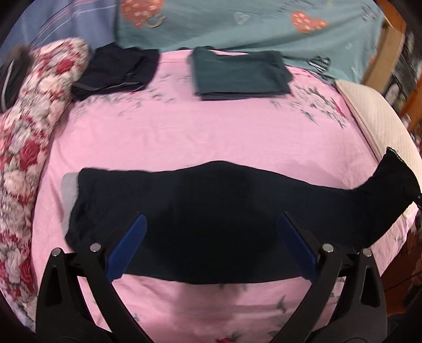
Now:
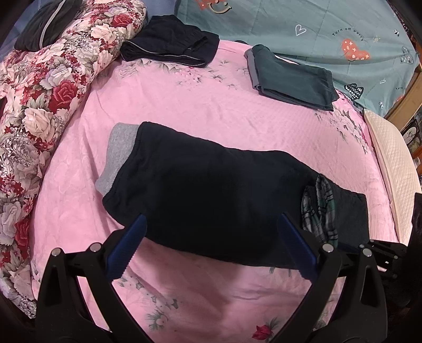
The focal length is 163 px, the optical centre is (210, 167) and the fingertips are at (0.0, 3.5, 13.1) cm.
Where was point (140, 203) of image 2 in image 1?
[89, 238]
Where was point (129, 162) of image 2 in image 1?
[76, 206]
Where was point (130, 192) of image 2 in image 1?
[80, 230]
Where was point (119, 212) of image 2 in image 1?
[76, 247]
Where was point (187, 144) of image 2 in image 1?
[118, 180]
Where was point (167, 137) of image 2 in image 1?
[100, 178]
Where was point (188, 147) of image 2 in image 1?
[119, 182]
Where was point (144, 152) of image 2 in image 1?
[84, 196]
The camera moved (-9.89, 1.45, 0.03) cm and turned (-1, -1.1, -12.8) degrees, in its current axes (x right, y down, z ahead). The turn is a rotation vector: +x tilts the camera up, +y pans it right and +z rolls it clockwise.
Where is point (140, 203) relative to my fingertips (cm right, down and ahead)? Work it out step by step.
Match in image 1: (89, 238)
Lens distortion: too large to triangulate
Depth ~ 15.8 cm
Right of the camera ~ -7.4 cm
Down from the camera ~ 3.8 cm
From the fingertips = (right, down, depth) - fingertips = (-7.4, 3.8, 15.8) - (0.0, 3.5, 13.1) = (-7.4, 0.3, 2.7) cm
Is that point where the fingertips would close? no
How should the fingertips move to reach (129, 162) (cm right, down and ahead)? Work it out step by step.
Match in image 1: (76, 206)
Lens distortion: too large to triangulate
Depth ~ 16.6 cm
Right of the camera ~ -9.2 cm
Down from the camera ~ -0.6 cm
From the fingertips = (right, down, depth) - fingertips = (-9.2, -0.6, 16.6) - (0.0, 3.5, 13.1) = (-9.2, -4.1, 3.5) cm
Is that point where the fingertips would close? no
